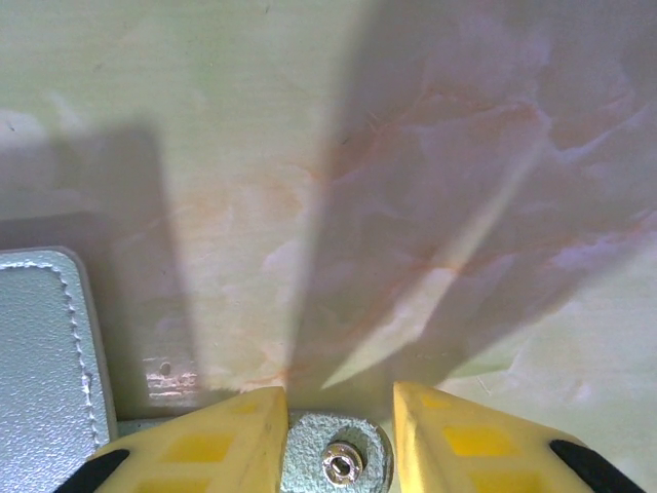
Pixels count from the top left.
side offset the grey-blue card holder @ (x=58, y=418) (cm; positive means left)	+5.8
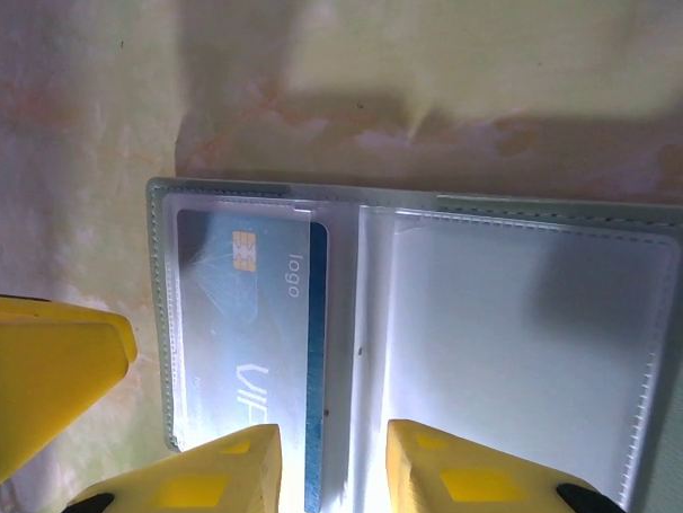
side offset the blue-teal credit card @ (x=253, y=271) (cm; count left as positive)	+2.2
